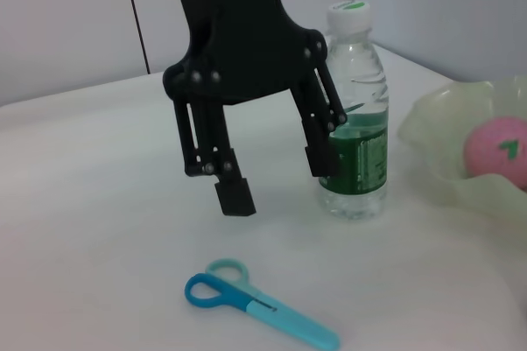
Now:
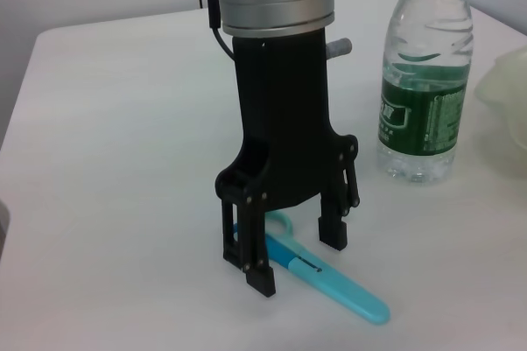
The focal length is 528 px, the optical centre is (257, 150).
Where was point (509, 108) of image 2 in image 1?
[430, 145]
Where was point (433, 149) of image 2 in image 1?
[366, 187]
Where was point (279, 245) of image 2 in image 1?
[237, 290]
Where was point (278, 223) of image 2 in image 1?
[235, 270]
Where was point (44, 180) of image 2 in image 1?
[6, 253]
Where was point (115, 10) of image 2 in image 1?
[65, 82]
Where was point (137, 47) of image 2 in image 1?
[89, 116]
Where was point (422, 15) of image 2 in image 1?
[341, 73]
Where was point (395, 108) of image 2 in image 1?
hidden
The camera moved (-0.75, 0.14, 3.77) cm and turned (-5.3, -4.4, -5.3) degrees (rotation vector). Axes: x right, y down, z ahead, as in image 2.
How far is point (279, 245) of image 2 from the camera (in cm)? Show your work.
In image 1: (237, 290)
Lens distortion: small
Without the rotation = (237, 290) rotated by (5.3, 4.4, 5.3) degrees = (267, 238)
Disparity in x = 267 − 279 = -12 px
Pixels from centre = 267 − 257 = 10 px
Depth = (focal length × move right − pixels from centre × move ahead) / disparity = (528 × (-0.75) − 10 × 3.77) / (-12) = (-396 − 37.7) / (-12) = -433.7 / (-12) = 36.1 cm
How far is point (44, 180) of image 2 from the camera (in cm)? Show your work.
In image 1: (6, 253)
Lens distortion: small
Without the rotation = (6, 253) rotated by (5.3, 4.4, 5.3) degrees = (51, 180)
Disparity in x = 51 − 44 = 7 px, too small to triangulate
Estimated depth ≈ 44.8 cm
